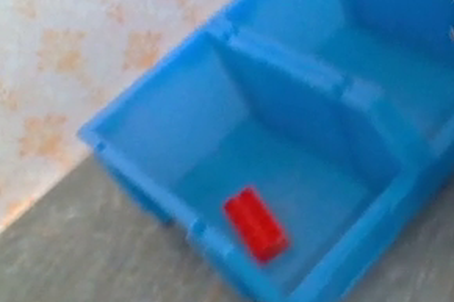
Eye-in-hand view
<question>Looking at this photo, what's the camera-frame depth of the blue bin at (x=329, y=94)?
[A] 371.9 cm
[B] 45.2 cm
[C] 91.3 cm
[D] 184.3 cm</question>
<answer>B</answer>
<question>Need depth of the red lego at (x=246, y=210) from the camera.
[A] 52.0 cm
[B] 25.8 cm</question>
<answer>A</answer>
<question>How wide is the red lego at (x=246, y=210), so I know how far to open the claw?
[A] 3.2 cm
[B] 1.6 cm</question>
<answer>A</answer>
